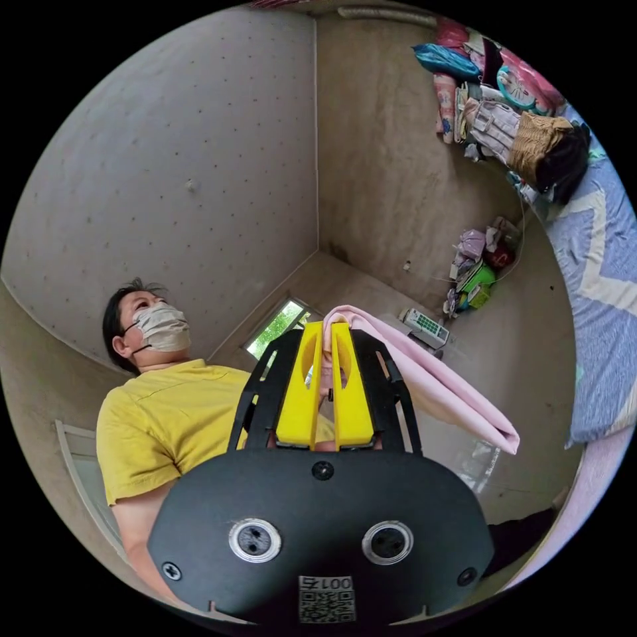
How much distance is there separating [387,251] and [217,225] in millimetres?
2075

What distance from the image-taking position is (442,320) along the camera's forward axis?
7.877 feet

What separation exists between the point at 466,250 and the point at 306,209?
2081 mm

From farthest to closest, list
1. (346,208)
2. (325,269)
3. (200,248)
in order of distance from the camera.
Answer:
(325,269) > (346,208) > (200,248)

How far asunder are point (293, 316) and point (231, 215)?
168.8 centimetres

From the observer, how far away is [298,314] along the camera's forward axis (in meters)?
2.868

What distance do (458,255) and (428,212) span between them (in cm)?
57.5

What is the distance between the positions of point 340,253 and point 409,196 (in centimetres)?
148.4

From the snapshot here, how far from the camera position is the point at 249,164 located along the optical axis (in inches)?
51.48

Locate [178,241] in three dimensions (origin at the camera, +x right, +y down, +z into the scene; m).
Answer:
(-1.238, -0.728, 1.267)

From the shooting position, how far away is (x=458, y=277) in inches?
74.42

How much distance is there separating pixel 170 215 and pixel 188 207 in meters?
0.168

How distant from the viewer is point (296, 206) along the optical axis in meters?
2.166

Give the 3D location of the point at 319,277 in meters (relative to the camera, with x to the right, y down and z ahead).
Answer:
(-0.020, -0.765, 3.000)

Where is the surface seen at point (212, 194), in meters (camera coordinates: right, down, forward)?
(-0.951, -1.142, 1.256)

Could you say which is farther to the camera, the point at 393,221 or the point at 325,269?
the point at 325,269

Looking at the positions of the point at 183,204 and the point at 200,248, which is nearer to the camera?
the point at 183,204

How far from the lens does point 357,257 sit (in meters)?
2.749

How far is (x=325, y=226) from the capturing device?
2689mm

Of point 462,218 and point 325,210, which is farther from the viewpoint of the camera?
point 325,210

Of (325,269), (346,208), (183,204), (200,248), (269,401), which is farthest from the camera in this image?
(325,269)

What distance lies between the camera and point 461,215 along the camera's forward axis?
1.380 metres

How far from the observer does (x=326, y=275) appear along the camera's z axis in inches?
118.42
